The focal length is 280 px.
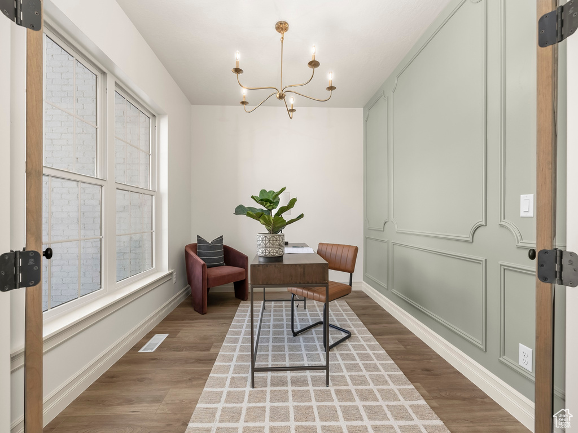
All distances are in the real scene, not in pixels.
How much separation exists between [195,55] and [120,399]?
309 cm

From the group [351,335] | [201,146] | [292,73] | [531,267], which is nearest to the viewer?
[531,267]

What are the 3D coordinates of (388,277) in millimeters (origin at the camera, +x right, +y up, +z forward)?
(1202, -739, 3395)

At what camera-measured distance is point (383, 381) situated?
6.22 feet

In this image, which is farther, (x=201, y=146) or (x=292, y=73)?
(x=201, y=146)

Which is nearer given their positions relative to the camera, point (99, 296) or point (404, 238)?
point (99, 296)

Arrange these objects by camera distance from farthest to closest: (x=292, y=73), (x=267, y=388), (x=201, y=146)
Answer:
1. (x=201, y=146)
2. (x=292, y=73)
3. (x=267, y=388)

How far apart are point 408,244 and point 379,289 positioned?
1.07 metres

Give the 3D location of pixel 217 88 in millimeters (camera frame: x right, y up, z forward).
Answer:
(-949, 1707, 3742)

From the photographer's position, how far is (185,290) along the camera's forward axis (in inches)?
153

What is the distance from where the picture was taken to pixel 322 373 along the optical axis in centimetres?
204

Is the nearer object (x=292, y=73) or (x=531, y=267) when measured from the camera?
(x=531, y=267)

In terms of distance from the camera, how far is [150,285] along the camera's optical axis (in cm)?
280

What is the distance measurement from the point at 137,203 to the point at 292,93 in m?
2.41

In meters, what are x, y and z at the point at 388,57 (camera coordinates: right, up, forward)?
(1.07, 1.70, 3.02)

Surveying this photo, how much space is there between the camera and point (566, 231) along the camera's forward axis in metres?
0.96

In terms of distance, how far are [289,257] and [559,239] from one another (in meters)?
1.51

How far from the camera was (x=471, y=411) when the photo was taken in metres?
1.62

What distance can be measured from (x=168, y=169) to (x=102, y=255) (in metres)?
1.42

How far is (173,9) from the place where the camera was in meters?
2.30

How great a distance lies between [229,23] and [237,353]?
282cm

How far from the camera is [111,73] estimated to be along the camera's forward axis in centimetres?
231

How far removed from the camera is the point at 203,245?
3.74 meters
